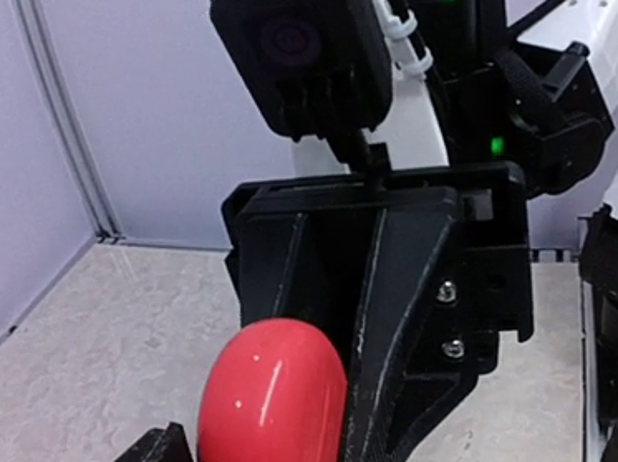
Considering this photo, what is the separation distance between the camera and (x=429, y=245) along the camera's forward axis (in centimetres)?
15.0

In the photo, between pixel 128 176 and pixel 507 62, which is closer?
pixel 507 62

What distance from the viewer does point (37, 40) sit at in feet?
2.551

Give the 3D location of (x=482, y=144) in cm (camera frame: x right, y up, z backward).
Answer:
(8.0, 3.9, -26.0)

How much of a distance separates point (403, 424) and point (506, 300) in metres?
0.055

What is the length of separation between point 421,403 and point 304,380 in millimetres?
58

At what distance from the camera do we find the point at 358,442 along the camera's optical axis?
0.121 meters

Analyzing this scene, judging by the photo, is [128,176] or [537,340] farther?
[128,176]

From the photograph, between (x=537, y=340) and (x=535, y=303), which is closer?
(x=537, y=340)

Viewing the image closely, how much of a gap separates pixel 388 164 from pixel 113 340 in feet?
1.918

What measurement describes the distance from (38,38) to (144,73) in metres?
0.193

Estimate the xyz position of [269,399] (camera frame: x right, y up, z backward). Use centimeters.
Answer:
(-0.8, -3.2, -10.9)

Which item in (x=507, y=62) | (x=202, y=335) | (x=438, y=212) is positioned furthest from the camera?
(x=202, y=335)

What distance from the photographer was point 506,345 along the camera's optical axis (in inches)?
21.44

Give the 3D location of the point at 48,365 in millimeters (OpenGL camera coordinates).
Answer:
(-323, -169, -667)

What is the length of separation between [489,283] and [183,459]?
0.117m

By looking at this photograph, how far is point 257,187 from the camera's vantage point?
20.3cm

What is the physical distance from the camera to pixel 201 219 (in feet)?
2.874

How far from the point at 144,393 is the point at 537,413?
39.5 centimetres

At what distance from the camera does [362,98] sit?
146mm

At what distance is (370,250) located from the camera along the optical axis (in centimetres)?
15.7

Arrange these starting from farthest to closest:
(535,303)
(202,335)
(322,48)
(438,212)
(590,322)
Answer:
(202,335)
(535,303)
(590,322)
(438,212)
(322,48)

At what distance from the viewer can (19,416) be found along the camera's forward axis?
599 millimetres
